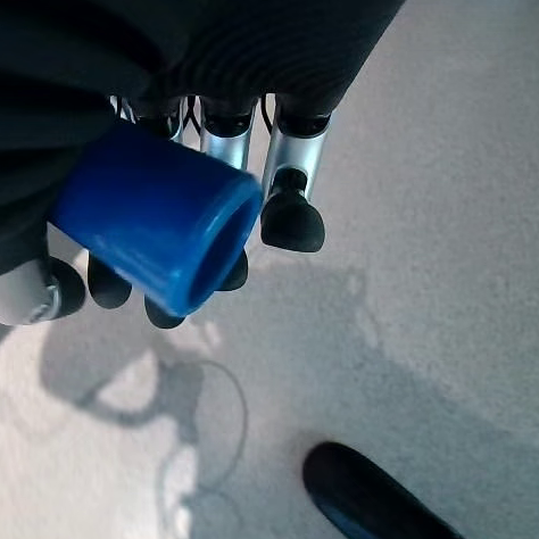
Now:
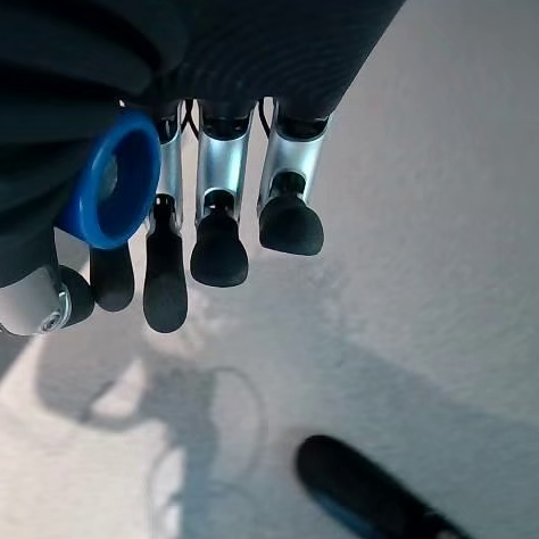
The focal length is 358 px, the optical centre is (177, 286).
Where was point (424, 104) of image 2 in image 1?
[465, 106]
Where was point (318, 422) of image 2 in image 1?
[333, 427]
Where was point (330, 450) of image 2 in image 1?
[342, 459]
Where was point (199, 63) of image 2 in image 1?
on the gripper
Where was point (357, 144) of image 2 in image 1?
[393, 140]
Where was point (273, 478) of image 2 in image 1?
[279, 481]
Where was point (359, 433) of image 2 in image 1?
[377, 442]
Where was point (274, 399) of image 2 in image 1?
[287, 397]
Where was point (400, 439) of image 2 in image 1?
[421, 452]
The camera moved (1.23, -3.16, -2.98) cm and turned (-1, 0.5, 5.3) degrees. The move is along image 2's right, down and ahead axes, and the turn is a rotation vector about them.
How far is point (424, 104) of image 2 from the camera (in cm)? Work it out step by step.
In image 1: (465, 106)
Lens distortion: small
Without the rotation = (465, 106) rotated by (1, -0.5, -5.3) degrees = (444, 73)
Shift in y = 73 − 104 = -31 px
Pixels from centre = 73 − 286 = -213 px
Depth = (focal length × move down − pixels from centre × move ahead) ÷ shift = (358 × (-3.16) − (-213) × (-2.98)) ÷ (-31) = (-1131.28 − 634.74) ÷ (-31) = -1766.02 ÷ (-31) = 57.0 cm
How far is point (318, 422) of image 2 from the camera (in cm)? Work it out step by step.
In image 1: (333, 427)
Lens distortion: small
Without the rotation = (333, 427) rotated by (1, -0.5, -5.3) degrees = (340, 405)
Shift in x = 340 − 318 = 22 px
Pixels from centre = 340 − 177 = 163 px
Depth = (focal length × move right − pixels from centre × move ahead) ÷ shift = (358 × 1.23 − 163 × (-2.98)) ÷ 22 = (440.34 − (-485.74)) ÷ 22 = 926.08 ÷ 22 = 42.1 cm
